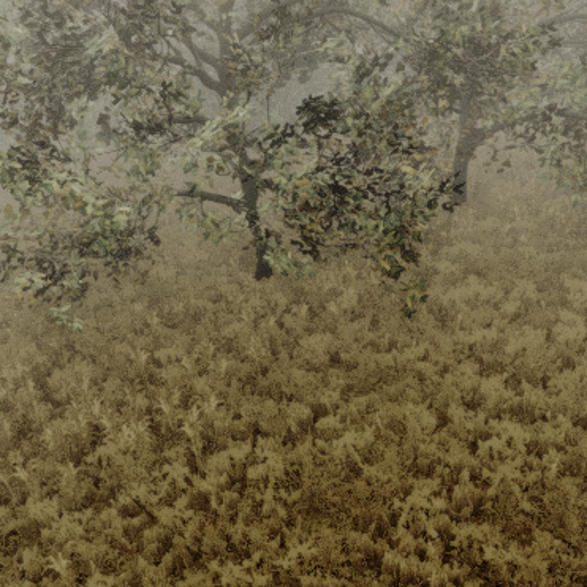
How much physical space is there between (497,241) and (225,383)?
773 centimetres

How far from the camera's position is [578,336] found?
8.49 metres

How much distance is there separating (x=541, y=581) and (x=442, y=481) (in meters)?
1.78

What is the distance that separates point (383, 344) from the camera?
31.4 feet

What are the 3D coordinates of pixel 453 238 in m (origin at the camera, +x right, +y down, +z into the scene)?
(3.74, -1.35, 12.17)

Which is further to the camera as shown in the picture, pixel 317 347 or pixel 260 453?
pixel 317 347

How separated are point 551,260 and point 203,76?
8247 mm

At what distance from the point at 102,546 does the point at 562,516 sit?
5.14m

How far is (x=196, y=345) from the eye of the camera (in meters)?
9.14

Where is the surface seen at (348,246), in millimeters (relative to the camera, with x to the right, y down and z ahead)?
(827, -752, 7782)

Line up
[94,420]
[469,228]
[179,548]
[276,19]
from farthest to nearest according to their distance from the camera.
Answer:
1. [469,228]
2. [94,420]
3. [276,19]
4. [179,548]

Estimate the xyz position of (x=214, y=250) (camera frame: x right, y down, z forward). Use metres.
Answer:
(-2.21, -1.21, 13.78)

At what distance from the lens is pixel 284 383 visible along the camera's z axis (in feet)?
28.1

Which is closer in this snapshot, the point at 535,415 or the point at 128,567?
the point at 128,567

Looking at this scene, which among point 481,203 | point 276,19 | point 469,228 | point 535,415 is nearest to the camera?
point 276,19

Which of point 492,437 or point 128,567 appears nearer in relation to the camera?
point 128,567

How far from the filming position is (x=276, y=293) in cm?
1075

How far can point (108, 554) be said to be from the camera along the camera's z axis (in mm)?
6109

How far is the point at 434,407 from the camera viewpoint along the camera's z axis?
7.80 metres

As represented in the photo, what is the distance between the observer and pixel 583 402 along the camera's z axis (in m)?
7.43

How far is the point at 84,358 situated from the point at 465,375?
23.4 feet

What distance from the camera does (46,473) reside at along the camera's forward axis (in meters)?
7.22

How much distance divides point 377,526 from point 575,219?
9471mm
